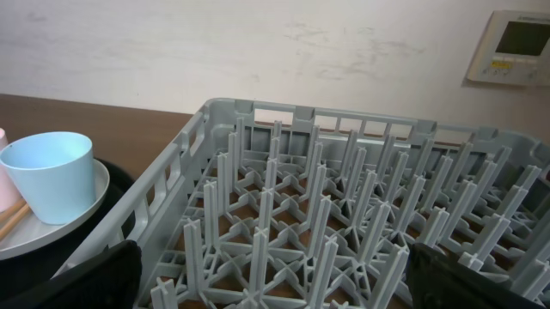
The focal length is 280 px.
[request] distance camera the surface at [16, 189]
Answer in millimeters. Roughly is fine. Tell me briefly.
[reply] The camera sees the surface at [16, 189] at a depth of 301 mm.
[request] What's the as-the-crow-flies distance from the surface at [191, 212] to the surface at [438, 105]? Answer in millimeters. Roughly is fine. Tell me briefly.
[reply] Straight-line distance, the surface at [191, 212] to the surface at [438, 105]: 523 mm.
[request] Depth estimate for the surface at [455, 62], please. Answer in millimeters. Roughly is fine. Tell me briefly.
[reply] The surface at [455, 62] is at a depth of 521 mm.
